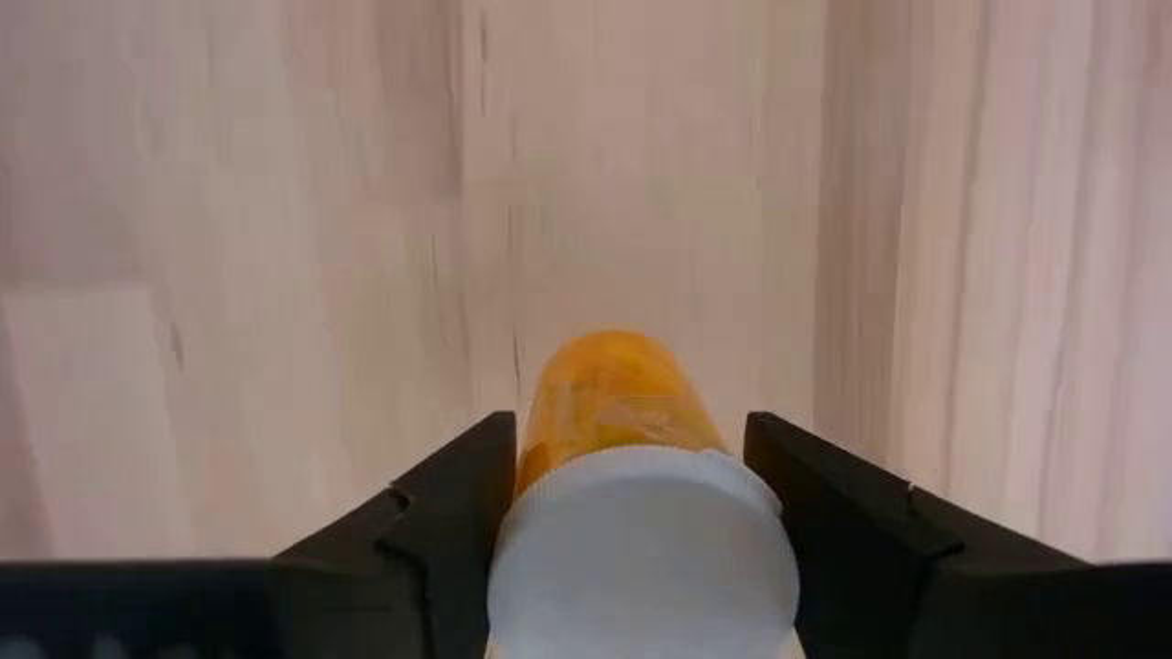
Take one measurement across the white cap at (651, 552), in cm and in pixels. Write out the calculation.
Physical size ~ 3.6 cm
Edge pixels: (497, 552), (792, 552)
Size in the image = 792 - 497 = 295 px
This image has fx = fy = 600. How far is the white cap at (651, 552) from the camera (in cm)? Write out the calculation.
Distance = focal length * physical size / size in the image = 600 * 3.6 / 295 = 7.3 cm
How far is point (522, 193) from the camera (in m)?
0.180
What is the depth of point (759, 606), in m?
0.073
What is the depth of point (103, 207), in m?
0.170
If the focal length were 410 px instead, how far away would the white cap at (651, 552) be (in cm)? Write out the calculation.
Distance = focal length * physical size / size in the image = 410 * 3.6 / 295 = 5.0 cm
